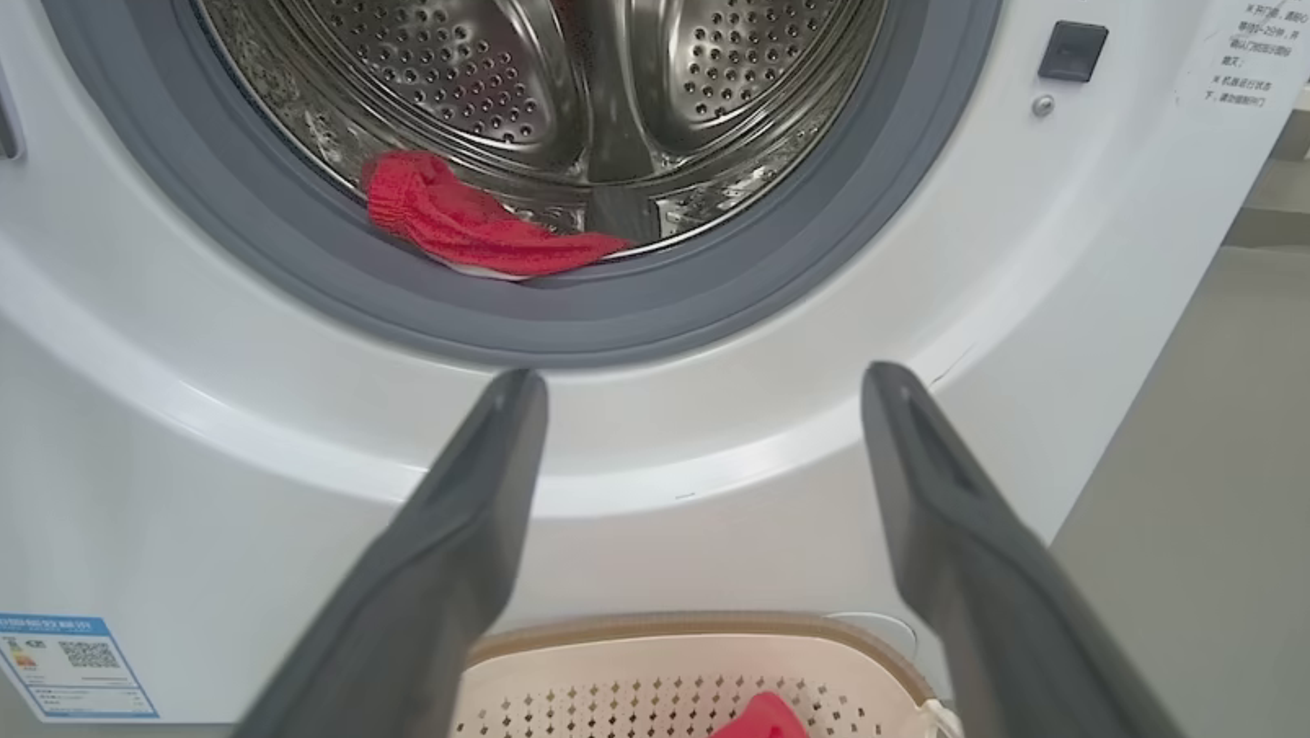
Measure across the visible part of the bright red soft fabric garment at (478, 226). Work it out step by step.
Physical span ≈ 10.1 cm
Endpoints: (367, 175), (572, 269)
Span in pixels = √((572 − 367)² + (269 − 175)²) = 226 px
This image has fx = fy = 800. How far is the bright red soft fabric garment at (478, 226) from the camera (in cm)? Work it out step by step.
Depth = focal length × physical span ÷ span in pixels = 800 × 10.1 ÷ 226 = 35.8 cm
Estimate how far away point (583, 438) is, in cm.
37.6
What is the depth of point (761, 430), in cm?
37.9
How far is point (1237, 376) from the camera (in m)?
0.882
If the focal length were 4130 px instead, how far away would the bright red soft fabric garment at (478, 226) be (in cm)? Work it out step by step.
Depth = focal length × physical span ÷ span in pixels = 4130 × 10.1 ÷ 226 = 184.6 cm
